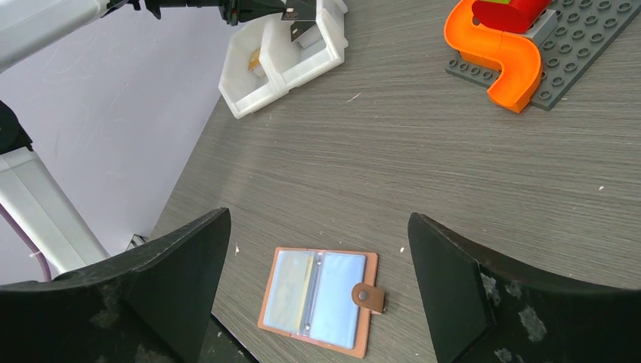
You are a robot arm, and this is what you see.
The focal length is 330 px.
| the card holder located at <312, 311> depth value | 14.5 inches. |
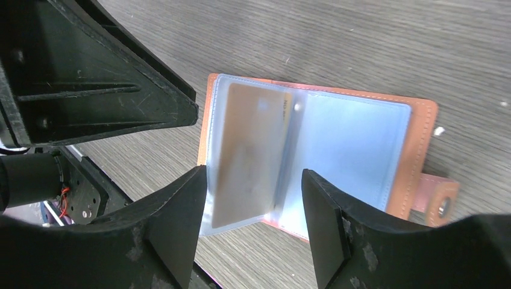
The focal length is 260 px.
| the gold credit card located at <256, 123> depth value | 6.1 inches. |
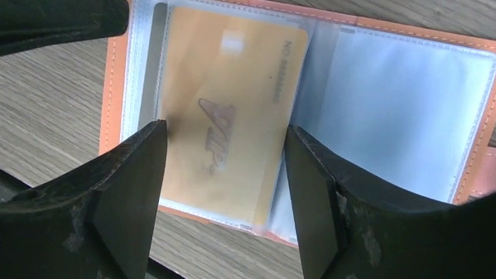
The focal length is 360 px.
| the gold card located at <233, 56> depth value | 5.6 inches. |
